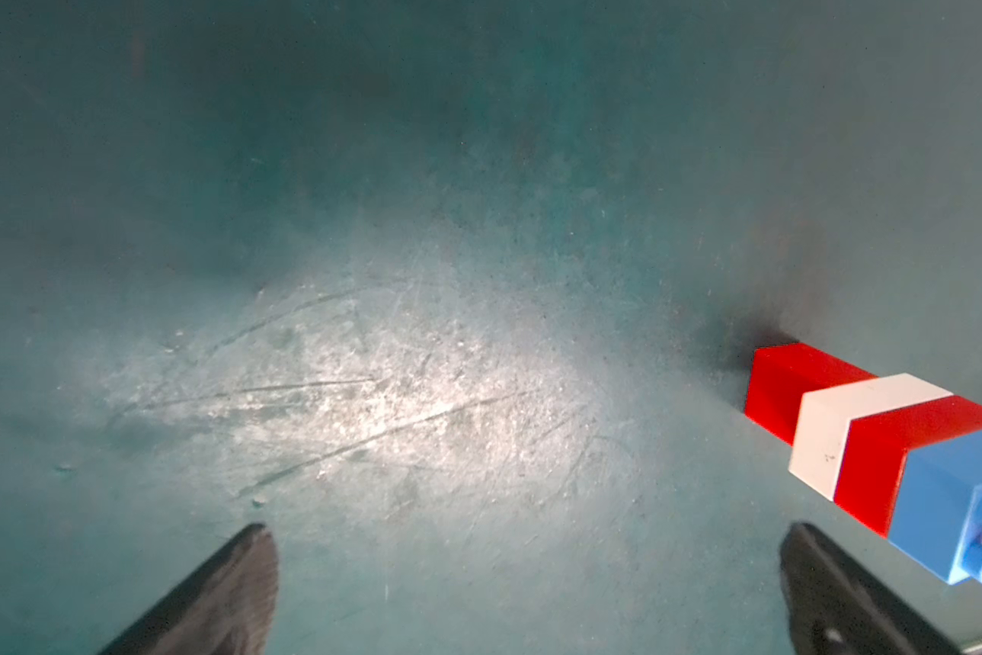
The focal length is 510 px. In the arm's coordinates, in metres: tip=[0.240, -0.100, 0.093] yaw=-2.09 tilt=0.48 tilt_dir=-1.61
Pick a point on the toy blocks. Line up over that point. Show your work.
Toy blocks: at (911, 454)
Where the gripper would land: (423, 379)
Error right in the picture ≈ 0.139 m
Error up in the picture ≈ -0.021 m
Picture right, in the arm's axes = (cos(yaw), sin(yaw)) = (cos(-2.09), sin(-2.09)) = (-0.496, -0.868)
Picture up, in the arm's axes = (-sin(yaw), cos(yaw)) = (0.868, -0.496)
Move = error right · picture right + error up · picture up = 0.139 · (-0.496, -0.868) + (-0.021) · (0.868, -0.496) = (-0.087, -0.110) m
Goal = tip + move = (0.240, -0.100) + (-0.087, -0.110) = (0.153, -0.210) m
Distance to move = √((-0.087)² + (-0.110)²) = 0.140 m
Lined up before moving (within 0.02 m)? 0.140 ≥ 0.02, so no
